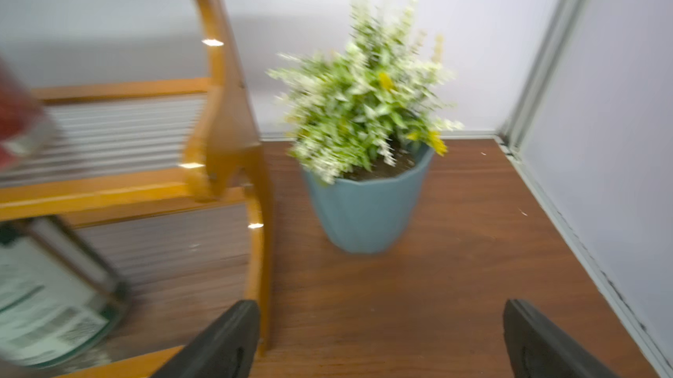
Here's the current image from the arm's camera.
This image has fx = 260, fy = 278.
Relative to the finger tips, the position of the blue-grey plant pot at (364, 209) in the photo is higher.
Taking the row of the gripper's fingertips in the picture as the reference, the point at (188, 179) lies above it.
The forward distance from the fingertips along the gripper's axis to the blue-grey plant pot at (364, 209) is 13.8 cm.
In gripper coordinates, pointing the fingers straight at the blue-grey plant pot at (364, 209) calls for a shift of 0.7 cm to the left and 5.4 cm down.
